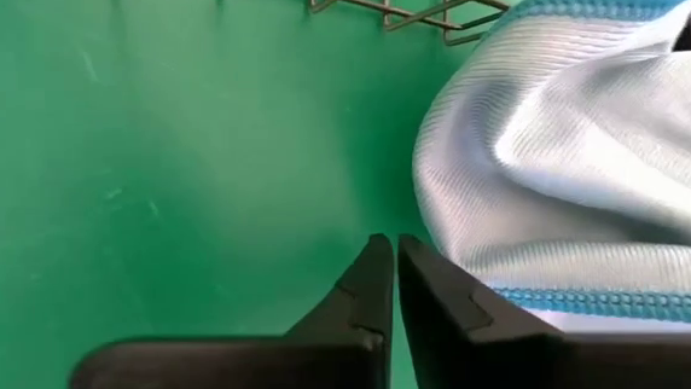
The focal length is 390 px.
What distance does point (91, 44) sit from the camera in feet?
0.300

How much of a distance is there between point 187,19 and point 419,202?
0.264 feet

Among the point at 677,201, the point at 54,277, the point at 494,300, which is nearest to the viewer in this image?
the point at 494,300

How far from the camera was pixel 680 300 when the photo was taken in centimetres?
9.4

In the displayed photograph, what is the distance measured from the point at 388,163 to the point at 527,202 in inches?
1.75

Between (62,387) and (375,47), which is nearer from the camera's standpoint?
(62,387)

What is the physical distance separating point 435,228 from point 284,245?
0.045m

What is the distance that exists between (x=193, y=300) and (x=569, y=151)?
4.43 inches

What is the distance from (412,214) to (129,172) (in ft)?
0.278

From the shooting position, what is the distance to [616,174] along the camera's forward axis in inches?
4.41

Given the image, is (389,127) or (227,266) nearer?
(227,266)

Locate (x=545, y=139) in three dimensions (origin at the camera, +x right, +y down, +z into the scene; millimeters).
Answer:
(58, -16, 112)

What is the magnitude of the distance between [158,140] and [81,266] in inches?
1.34

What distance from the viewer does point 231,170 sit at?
0.105 metres

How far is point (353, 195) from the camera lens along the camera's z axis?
12.2cm

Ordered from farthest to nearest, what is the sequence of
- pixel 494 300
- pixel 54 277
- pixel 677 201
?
1. pixel 677 201
2. pixel 54 277
3. pixel 494 300

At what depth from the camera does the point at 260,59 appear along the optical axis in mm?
108

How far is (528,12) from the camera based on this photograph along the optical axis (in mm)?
96

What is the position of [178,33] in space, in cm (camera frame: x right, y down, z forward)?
(-4.2, -4.1, 9.9)

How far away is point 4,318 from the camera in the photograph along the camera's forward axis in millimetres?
84

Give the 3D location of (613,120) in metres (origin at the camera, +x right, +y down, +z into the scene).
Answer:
(0.084, -0.023, 0.119)

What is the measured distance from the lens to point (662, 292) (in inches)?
3.78

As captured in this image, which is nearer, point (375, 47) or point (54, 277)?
point (54, 277)
